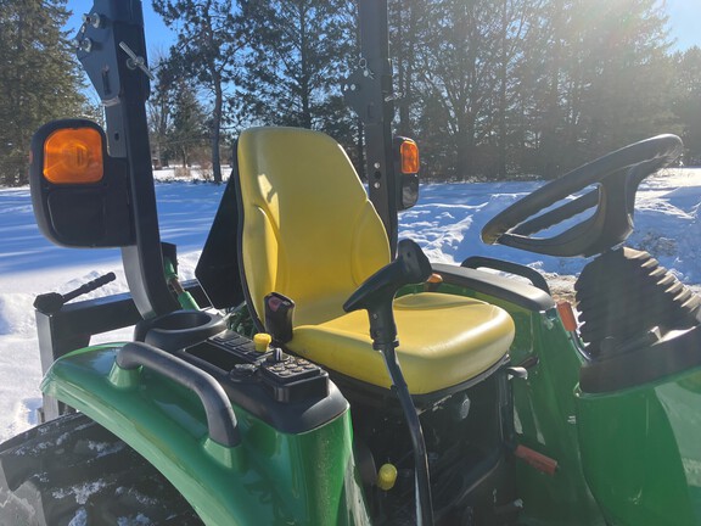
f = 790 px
**How wide does the hand have to open to take the grab handle at (190, 381)? In metres, please.**
About 0.03 m, judging by the image.

**open gripper how much for the orange lens at (73, 156)? In metres, please.**
Roughly 0.10 m.

**how long the seat cushion is? In metres, please.**
Estimated 0.45 m.

**Between the steering wheel at (601, 197) and the black control lever at (387, 290), what's the distance? In metres, please.**
About 0.43 m, straight-line.

**How long is the steering wheel physically? In metres, please.**
Looks like 0.37 m.

**I want the one farther from the camera, the orange lens at (73, 156) or the grab handle at (190, 381).**
The orange lens is further.

**Estimate the camera's range to the steering wheel. In metres, please.**
The steering wheel sits about 1.39 m away.

